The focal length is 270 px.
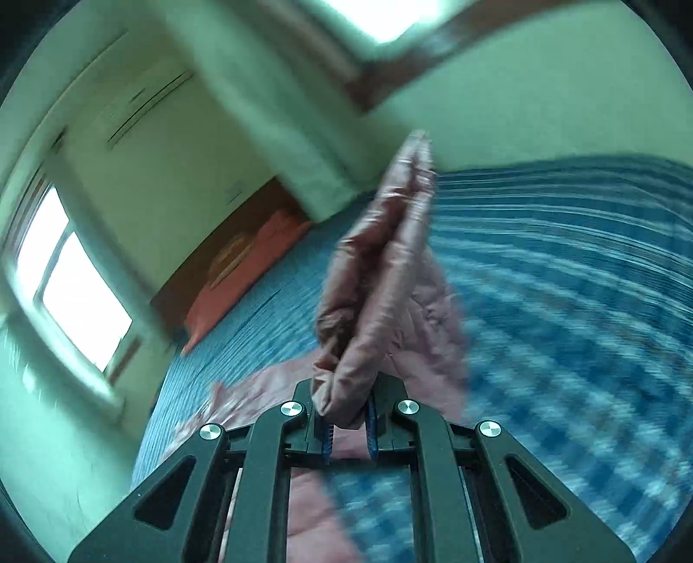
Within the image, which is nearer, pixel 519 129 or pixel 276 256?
pixel 519 129

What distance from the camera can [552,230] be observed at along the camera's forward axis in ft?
0.972

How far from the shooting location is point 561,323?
20.4cm

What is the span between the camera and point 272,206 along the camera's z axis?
167.2cm

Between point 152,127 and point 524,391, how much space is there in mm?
2306

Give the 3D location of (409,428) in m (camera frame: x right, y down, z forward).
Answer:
(0.018, 0.041, 0.070)

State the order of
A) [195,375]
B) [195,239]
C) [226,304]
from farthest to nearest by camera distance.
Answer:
1. [195,239]
2. [226,304]
3. [195,375]

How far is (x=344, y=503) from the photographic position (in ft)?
0.657

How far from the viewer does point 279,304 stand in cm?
78.5

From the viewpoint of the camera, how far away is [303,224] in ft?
4.545

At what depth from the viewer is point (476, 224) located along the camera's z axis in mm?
441

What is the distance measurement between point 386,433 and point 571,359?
0.214 m

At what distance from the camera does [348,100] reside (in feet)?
2.579

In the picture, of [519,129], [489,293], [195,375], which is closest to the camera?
[489,293]

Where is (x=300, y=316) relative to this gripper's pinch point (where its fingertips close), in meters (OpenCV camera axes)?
(-0.117, 0.026, 0.478)

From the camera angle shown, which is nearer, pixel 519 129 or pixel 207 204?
pixel 519 129

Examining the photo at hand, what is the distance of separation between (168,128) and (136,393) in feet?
7.075

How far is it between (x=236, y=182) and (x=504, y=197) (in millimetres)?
1713

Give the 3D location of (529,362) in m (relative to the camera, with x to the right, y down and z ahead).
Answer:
(0.168, 0.069, 0.203)

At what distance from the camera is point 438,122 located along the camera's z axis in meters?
0.616

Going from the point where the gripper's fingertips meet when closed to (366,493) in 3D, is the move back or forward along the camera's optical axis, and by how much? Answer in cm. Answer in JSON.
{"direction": "forward", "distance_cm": 7.3}

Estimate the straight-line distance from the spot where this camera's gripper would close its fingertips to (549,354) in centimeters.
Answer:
19.7

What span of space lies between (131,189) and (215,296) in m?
1.146

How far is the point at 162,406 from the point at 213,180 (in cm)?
146.1

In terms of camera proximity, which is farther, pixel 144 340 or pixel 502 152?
pixel 144 340

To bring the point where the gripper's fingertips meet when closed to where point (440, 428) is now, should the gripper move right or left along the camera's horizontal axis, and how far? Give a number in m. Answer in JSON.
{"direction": "right", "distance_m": 0.025}

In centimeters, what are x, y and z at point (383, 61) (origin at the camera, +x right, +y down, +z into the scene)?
(9.5, -65.9, 55.7)
